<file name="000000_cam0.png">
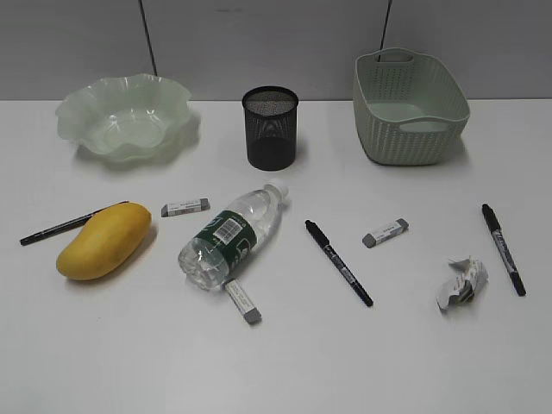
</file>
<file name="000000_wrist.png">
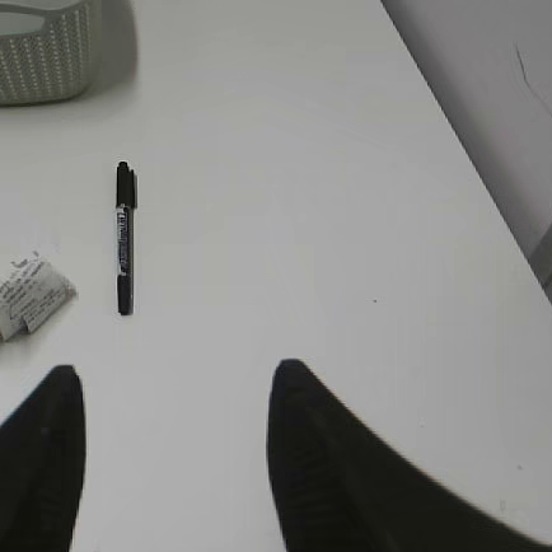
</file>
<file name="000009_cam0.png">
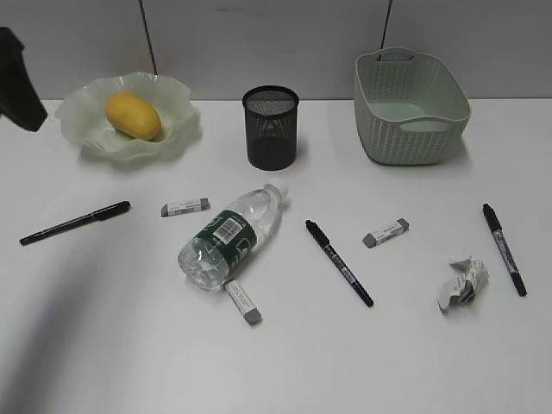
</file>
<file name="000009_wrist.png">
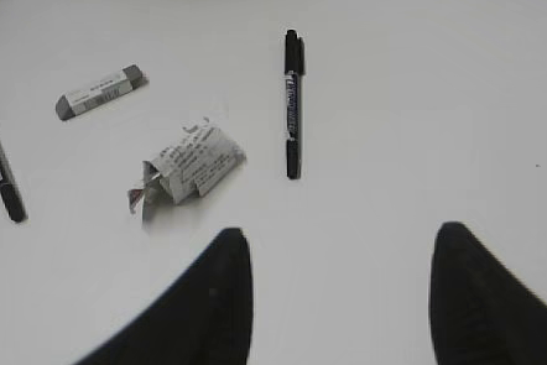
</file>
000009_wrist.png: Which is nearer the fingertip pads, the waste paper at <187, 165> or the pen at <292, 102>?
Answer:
the waste paper
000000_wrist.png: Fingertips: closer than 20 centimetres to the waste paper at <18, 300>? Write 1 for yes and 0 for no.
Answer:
0
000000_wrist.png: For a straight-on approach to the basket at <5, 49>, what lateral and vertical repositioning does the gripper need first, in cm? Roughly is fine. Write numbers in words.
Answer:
left thirteen centimetres, up four centimetres
